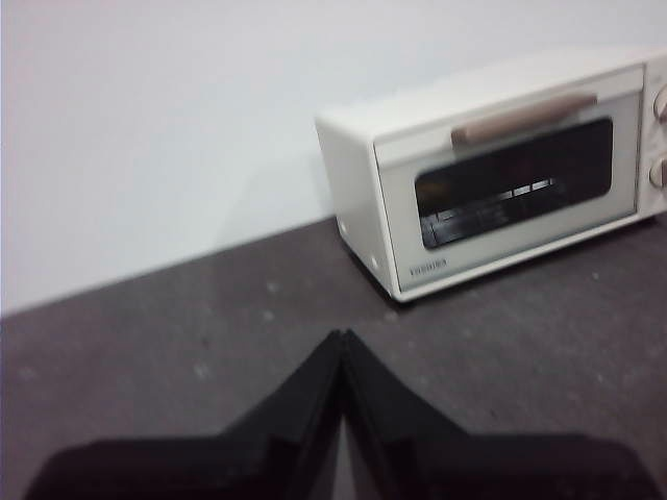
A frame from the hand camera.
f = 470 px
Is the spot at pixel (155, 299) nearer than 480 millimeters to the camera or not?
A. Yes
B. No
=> B
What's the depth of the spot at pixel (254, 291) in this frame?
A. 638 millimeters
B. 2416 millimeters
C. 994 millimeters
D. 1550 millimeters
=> A
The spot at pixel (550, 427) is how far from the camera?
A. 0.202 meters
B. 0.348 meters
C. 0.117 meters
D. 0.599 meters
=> B
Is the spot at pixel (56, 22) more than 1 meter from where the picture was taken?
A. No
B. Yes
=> A
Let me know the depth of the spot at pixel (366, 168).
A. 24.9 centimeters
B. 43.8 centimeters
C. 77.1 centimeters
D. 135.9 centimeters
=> B
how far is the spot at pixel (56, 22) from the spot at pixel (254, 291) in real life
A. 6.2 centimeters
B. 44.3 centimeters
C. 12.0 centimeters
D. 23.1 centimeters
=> B
